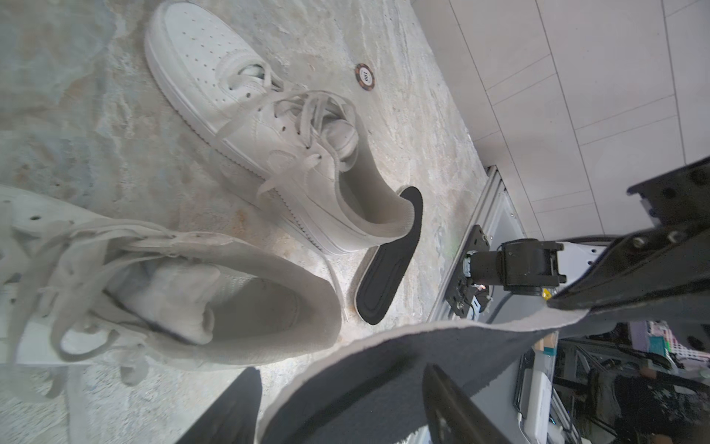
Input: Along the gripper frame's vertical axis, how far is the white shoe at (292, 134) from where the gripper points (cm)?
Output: up by 6.4
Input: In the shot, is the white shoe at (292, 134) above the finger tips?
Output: yes
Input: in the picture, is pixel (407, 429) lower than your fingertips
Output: yes
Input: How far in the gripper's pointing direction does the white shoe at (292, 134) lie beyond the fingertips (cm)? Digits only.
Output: 14.7
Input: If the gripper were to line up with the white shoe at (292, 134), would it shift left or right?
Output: left
